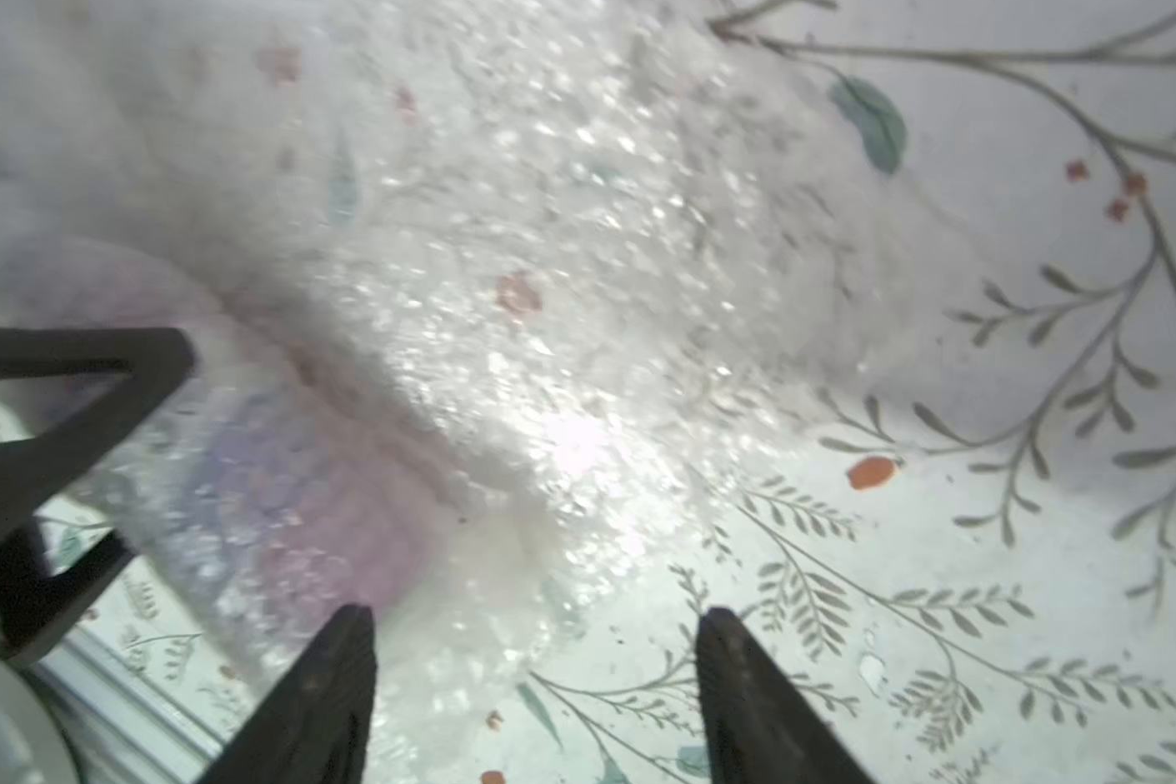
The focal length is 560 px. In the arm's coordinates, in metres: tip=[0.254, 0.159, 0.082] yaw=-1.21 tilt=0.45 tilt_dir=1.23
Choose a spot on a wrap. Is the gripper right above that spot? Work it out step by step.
Wrap: at (522, 181)
Where the gripper would land: (626, 465)
Error right in the picture ≈ -0.031 m
Error up in the picture ≈ 0.076 m
Picture right, in the arm's axes = (cos(yaw), sin(yaw)) = (cos(-1.21), sin(-1.21)) = (0.353, -0.936)
Picture up, in the arm's axes = (-sin(yaw), cos(yaw)) = (0.936, 0.353)
Move = error right × picture right + error up × picture up = -0.031 × (0.353, -0.936) + 0.076 × (0.936, 0.353) = (0.060, 0.056) m
Target = tip + move = (0.254, 0.159) + (0.060, 0.056) = (0.314, 0.215) m
Length of the move = √(0.060² + 0.056²) = 0.082 m
Lined up (within 0.02 m)? 0.082 ≥ 0.02, so no
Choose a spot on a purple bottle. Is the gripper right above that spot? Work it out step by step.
Purple bottle: at (303, 508)
Where the gripper would land: (626, 465)
Error right in the picture ≈ -0.078 m
Error up in the picture ≈ -0.006 m
Picture right, in the arm's axes = (cos(yaw), sin(yaw)) = (cos(-1.21), sin(-1.21)) = (0.353, -0.936)
Picture up, in the arm's axes = (-sin(yaw), cos(yaw)) = (0.936, 0.353)
Move = error right × picture right + error up × picture up = -0.078 × (0.353, -0.936) + (-0.006) × (0.936, 0.353) = (-0.033, 0.071) m
Target = tip + move = (0.254, 0.159) + (-0.033, 0.071) = (0.221, 0.230) m
Length of the move = √((-0.033)² + 0.071²) = 0.078 m
Lined up (within 0.02 m)? 0.078 ≥ 0.02, so no
